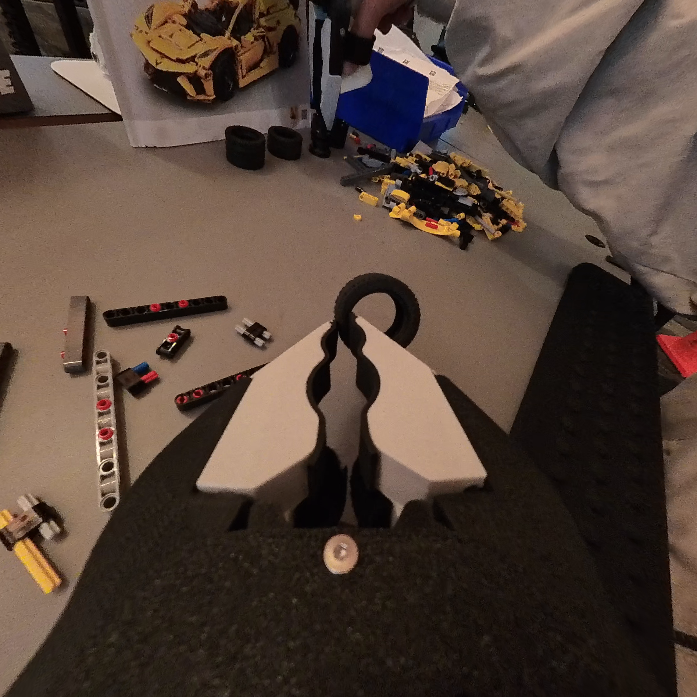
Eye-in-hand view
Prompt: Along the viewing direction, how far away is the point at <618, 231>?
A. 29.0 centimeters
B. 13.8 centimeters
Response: A. 29.0 centimeters

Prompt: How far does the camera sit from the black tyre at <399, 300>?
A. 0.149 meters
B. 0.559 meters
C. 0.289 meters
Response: A. 0.149 meters

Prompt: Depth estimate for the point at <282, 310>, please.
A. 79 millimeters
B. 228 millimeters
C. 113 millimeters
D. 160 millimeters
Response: B. 228 millimeters

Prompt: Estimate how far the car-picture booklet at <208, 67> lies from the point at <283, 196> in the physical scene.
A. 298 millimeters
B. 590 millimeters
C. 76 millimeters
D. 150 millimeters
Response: D. 150 millimeters

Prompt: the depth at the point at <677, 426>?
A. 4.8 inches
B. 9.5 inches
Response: B. 9.5 inches

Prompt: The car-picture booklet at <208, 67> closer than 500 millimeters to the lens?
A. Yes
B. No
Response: A. Yes

